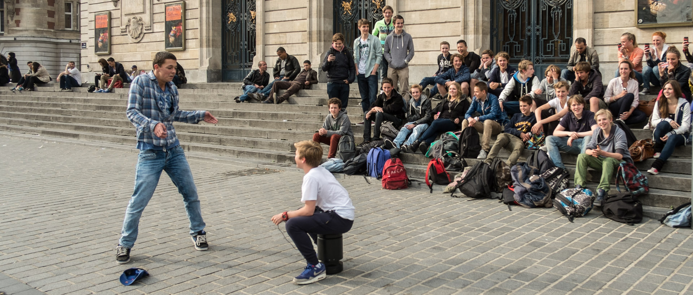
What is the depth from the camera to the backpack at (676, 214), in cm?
669.1
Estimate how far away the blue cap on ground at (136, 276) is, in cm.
490.2
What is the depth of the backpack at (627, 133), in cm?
852.3
